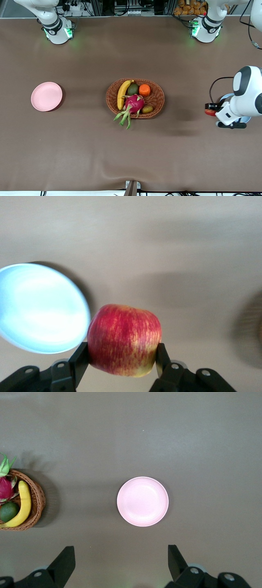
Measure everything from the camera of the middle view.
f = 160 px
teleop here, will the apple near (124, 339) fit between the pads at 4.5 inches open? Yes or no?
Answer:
yes
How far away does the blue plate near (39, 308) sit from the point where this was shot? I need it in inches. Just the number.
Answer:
12.7
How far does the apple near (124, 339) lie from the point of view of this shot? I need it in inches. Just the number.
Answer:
4.9
